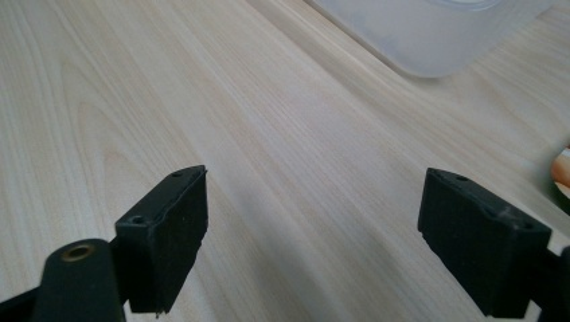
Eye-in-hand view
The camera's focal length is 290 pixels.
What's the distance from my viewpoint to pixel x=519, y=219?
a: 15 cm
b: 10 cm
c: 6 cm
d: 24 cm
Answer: c
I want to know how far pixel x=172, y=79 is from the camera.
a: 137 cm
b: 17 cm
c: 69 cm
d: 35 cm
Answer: b
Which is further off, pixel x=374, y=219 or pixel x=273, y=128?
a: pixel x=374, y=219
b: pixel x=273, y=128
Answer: b
